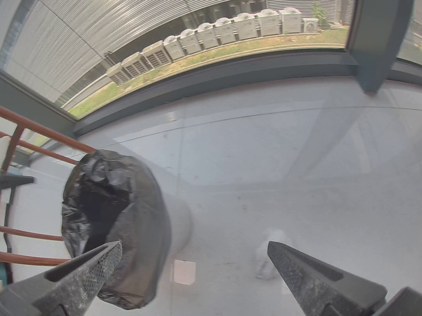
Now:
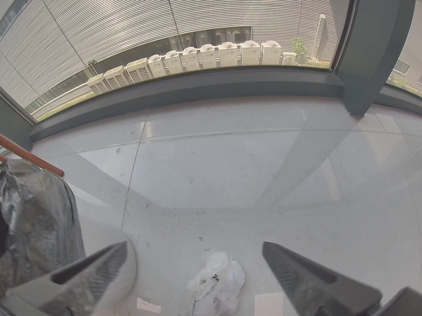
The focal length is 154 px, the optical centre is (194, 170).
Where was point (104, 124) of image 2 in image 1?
[146, 114]
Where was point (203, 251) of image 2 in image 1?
[242, 208]
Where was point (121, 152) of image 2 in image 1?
[167, 137]
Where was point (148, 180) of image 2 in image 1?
[194, 158]
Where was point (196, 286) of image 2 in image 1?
[238, 236]
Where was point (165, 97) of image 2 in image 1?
[198, 87]
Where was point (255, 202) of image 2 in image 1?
[280, 170]
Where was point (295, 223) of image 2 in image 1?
[313, 186]
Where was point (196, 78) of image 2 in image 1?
[222, 68]
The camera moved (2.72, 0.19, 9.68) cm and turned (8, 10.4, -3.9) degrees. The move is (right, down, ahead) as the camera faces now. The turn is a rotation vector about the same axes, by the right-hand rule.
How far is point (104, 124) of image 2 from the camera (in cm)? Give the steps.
Match in image 1: (146, 114)
Lens distortion: too large to triangulate
Estimated depth: about 50.4 cm
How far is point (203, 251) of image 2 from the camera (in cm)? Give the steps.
Match in image 1: (242, 208)
Lens distortion: too large to triangulate
Estimated depth: about 26.5 cm
